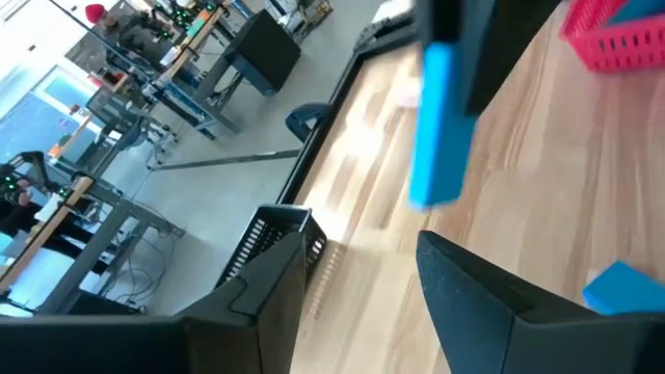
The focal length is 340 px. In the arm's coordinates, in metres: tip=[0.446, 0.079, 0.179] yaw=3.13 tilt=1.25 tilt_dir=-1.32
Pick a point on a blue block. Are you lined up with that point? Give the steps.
Blue block: at (621, 292)
Going straight down, the gripper lands: below the image
Gap right in the image ≈ 0.070 m
Gap up in the image ≈ 0.031 m
Image right, in the arm's axes = (cos(yaw), sin(yaw)) = (cos(3.13), sin(3.13)) = (-1.000, 0.012)
Image up, in the arm's axes = (-sin(yaw), cos(yaw)) = (-0.012, -1.000)
Move = gap right * image right + gap up * image up = 0.070 * (-1.000, 0.012) + 0.031 * (-0.012, -1.000) = (-0.070, -0.030) m
New position = tip + move = (0.446, 0.079) + (-0.070, -0.030) = (0.376, 0.049) m
Distance to move = sqrt((-0.070)^2 + (-0.030)^2) = 0.076 m
Lined up (within 0.02 m)? 0.076 >= 0.02, so no
